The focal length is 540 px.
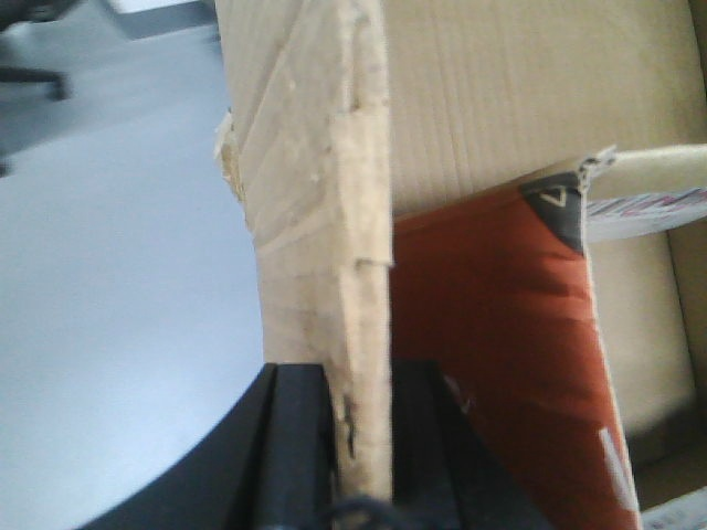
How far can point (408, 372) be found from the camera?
0.099 metres

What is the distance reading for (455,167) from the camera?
295 mm

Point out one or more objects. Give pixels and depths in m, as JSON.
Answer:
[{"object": "box", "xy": [497, 99], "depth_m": 0.302}]

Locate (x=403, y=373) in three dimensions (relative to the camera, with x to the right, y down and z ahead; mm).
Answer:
(12, 24, 98)

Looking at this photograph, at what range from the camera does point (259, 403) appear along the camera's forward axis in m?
0.092

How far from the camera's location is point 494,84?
303 mm

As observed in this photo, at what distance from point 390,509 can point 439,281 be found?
0.155 meters

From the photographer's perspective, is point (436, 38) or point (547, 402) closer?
point (547, 402)

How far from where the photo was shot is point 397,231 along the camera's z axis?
0.857ft

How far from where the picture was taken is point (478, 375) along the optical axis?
0.213 m

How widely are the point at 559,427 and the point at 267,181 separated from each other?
11.5 cm

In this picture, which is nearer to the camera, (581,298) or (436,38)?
(581,298)

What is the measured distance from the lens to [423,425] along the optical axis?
8.5 centimetres

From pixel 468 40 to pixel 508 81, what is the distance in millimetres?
31

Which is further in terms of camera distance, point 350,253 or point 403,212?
point 403,212

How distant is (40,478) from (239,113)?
1067 millimetres

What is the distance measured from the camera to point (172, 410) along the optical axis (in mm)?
1027

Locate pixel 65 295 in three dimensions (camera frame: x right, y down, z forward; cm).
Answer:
(-52.4, 10.6, 105.5)
